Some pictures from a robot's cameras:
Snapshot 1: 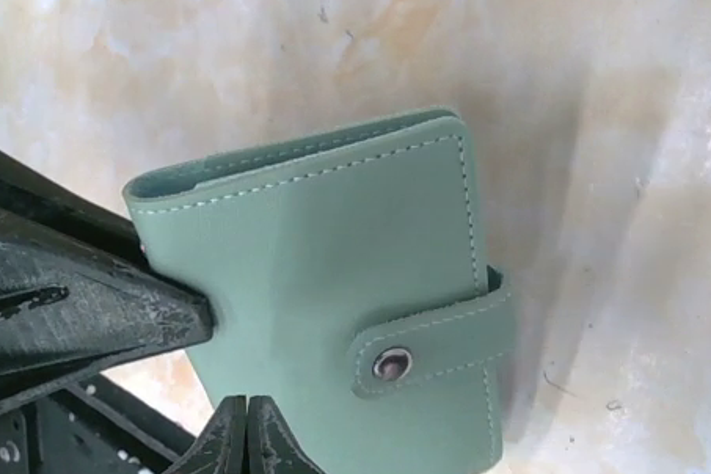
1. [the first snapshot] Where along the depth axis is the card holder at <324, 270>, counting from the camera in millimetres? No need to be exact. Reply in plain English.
It's roughly 151mm from the lens.
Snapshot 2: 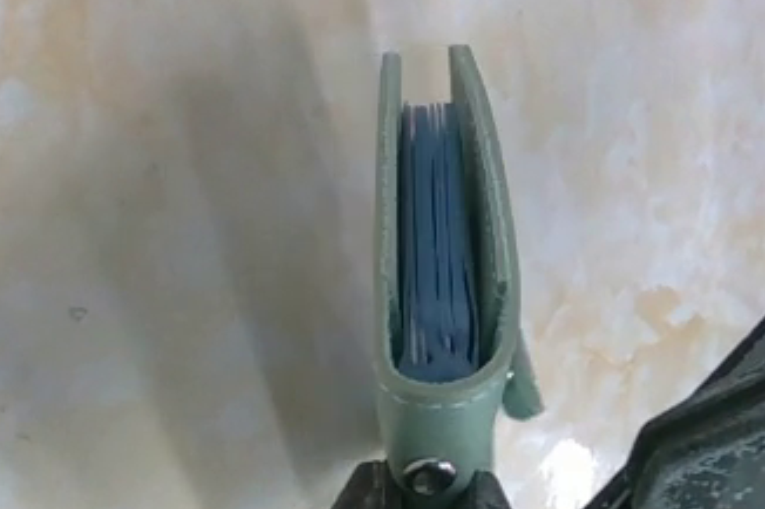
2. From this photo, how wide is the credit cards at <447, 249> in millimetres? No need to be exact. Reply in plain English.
Somewhere near 10mm.
